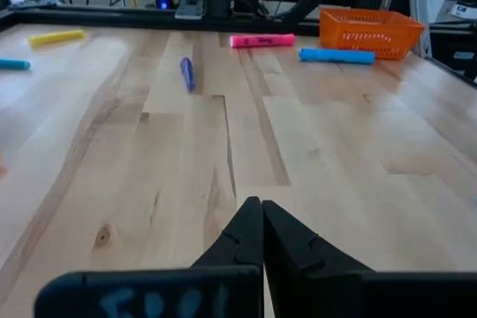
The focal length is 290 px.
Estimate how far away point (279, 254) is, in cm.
7.5
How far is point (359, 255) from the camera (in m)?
0.166
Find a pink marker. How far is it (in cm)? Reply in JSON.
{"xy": [262, 40], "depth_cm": 48.1}
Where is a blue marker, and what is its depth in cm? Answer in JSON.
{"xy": [309, 54], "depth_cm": 44.0}
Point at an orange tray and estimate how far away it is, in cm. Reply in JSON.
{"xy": [383, 32], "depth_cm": 45.0}
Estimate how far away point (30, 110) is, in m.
0.281
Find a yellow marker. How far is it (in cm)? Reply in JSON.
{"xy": [38, 40], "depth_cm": 42.6}
